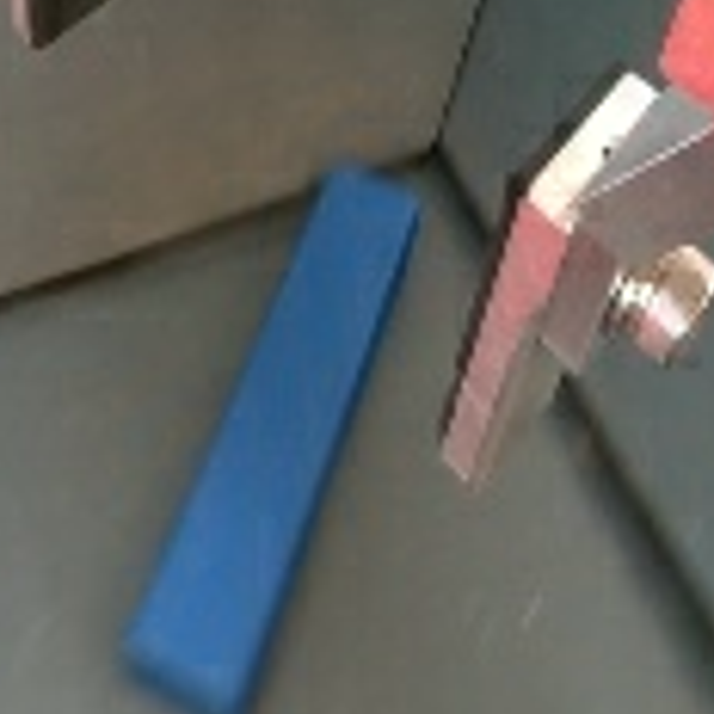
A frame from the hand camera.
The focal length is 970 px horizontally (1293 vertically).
[request] how far point (550, 89) from point (150, 698)
Give it in centimeters. Answer in JSON.
[reply] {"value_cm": 20.2}
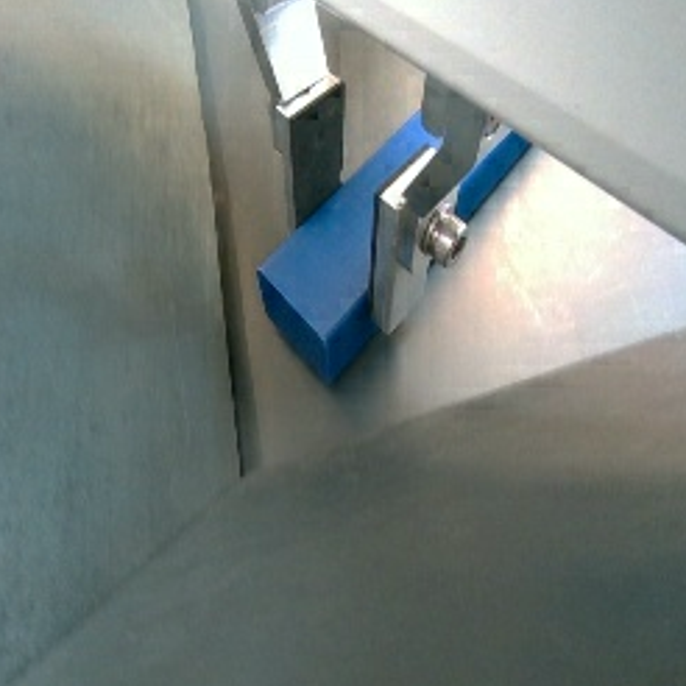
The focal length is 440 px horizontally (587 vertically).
[request] how far point (639, 489) from point (310, 252)
Give it in centimeters. Answer in JSON.
[reply] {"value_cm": 10.3}
